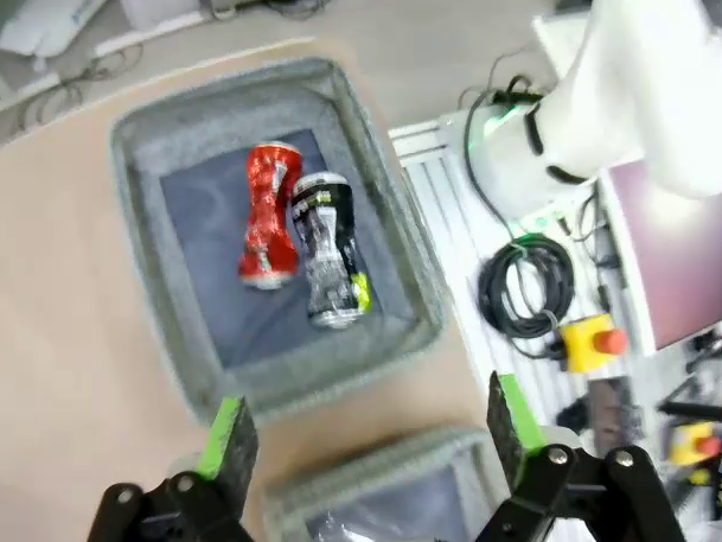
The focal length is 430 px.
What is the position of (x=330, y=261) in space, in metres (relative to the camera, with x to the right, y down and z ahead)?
(-0.027, -0.008, 0.369)

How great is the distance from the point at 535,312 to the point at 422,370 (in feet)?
0.892

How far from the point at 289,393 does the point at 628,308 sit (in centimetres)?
59.6

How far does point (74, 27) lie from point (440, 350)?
169.3 centimetres

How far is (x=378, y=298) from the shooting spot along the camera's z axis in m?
0.414

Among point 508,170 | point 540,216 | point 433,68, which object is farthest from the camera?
point 433,68

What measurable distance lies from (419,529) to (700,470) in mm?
720

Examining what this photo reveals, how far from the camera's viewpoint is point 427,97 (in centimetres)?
142.0

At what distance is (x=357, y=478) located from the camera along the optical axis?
0.318 metres

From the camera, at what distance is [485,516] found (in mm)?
395

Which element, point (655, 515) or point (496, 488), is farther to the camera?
point (496, 488)

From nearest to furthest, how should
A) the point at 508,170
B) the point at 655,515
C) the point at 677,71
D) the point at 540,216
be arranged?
the point at 655,515, the point at 677,71, the point at 508,170, the point at 540,216

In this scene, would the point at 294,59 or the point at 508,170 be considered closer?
the point at 294,59

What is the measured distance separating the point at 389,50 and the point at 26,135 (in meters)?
1.335

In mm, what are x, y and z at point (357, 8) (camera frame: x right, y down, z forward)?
(-12, -1008, 1443)

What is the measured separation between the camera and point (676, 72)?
10.07 inches

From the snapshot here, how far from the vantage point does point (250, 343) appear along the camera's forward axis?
0.384m

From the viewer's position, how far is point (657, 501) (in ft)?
0.220

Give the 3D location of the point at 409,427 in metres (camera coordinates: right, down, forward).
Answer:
(0.049, 0.155, 0.406)

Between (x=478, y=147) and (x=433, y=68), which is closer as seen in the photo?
(x=478, y=147)

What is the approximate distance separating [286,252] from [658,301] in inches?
24.24

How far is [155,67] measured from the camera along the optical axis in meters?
1.277

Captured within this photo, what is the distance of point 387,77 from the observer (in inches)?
55.37
